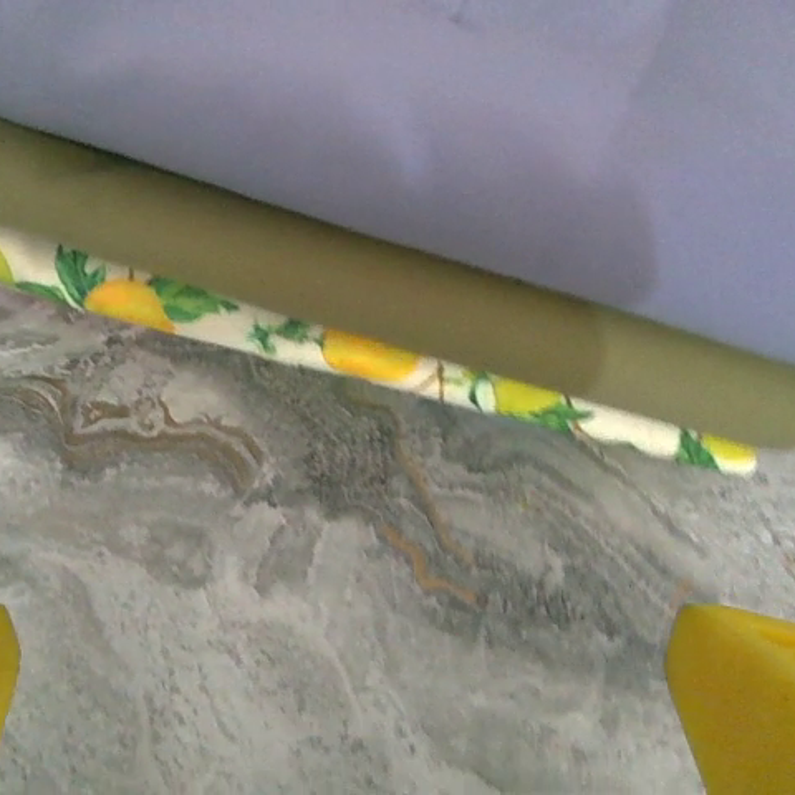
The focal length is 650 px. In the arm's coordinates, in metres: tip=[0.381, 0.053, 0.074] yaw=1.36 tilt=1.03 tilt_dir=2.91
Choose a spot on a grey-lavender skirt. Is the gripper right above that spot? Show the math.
Grey-lavender skirt: at (456, 134)
Going straight down, the gripper lands at: (333, 704)
Gap right in the picture ≈ 0.021 m
Gap up in the picture ≈ 0.084 m
Picture right, in the arm's axes = (cos(yaw), sin(yaw)) = (cos(1.36), sin(1.36)) = (0.209, 0.978)
Picture up, in the arm's axes = (-sin(yaw), cos(yaw)) = (-0.978, 0.209)
Move = gap right · picture right + gap up · picture up = 0.021 · (0.209, 0.978) + 0.084 · (-0.978, 0.209) = (-0.078, 0.038) m
Goal = tip + move = (0.381, 0.053) + (-0.078, 0.038) = (0.303, 0.091) m
Length of the move = √((-0.078)² + 0.038²) = 0.087 m
Lined up (within 0.02 m)? 0.087 ≥ 0.02, so no
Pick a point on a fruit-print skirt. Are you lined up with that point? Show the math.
Fruit-print skirt: at (340, 351)
Going straight down, the gripper lands at: (333, 704)
Gap right in the picture ≈ 0.001 m
Gap up in the picture ≈ 0.072 m
Picture right, in the arm's axes = (cos(yaw), sin(yaw)) = (cos(1.36), sin(1.36)) = (0.209, 0.978)
Picture up, in the arm's axes = (-sin(yaw), cos(yaw)) = (-0.978, 0.209)
Move = gap right · picture right + gap up · picture up = 0.001 · (0.209, 0.978) + 0.072 · (-0.978, 0.209) = (-0.070, 0.016) m
Goal = tip + move = (0.381, 0.053) + (-0.070, 0.016) = (0.311, 0.069) m
Length of the move = √((-0.070)² + 0.016²) = 0.072 m
Lined up (within 0.02 m)? 0.072 ≥ 0.02, so no
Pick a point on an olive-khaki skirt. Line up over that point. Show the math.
Olive-khaki skirt: at (289, 264)
Going straight down, the gripper lands at: (333, 704)
Gap right in the picture ≈ -0.010 m
Gap up in the picture ≈ 0.077 m
Picture right, in the arm's axes = (cos(yaw), sin(yaw)) = (cos(1.36), sin(1.36)) = (0.209, 0.978)
Picture up, in the arm's axes = (-sin(yaw), cos(yaw)) = (-0.978, 0.209)
Move = gap right · picture right + gap up · picture up = -0.010 · (0.209, 0.978) + 0.077 · (-0.978, 0.209) = (-0.077, 0.006) m
Goal = tip + move = (0.381, 0.053) + (-0.077, 0.006) = (0.304, 0.059) m
Length of the move = √((-0.077)² + 0.006²) = 0.077 m
Lined up before moving (within 0.02 m)? 0.077 ≥ 0.02, so no
